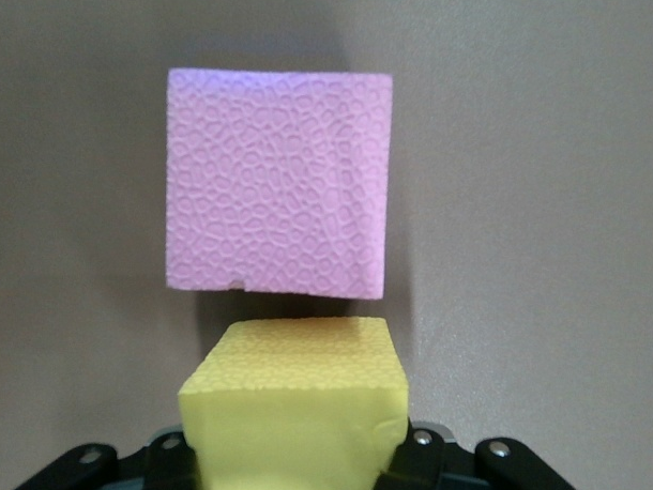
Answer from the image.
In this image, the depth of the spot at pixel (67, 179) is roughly 17.6cm.
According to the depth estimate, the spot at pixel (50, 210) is 17.7cm from the camera.
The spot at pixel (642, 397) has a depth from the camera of 17.1cm.
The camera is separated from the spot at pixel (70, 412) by 18.4cm.
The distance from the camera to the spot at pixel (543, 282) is 17.0cm.
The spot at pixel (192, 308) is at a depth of 17.7cm.
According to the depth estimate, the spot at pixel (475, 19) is 16.2cm from the camera.
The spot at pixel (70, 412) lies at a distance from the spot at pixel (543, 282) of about 21.2cm.
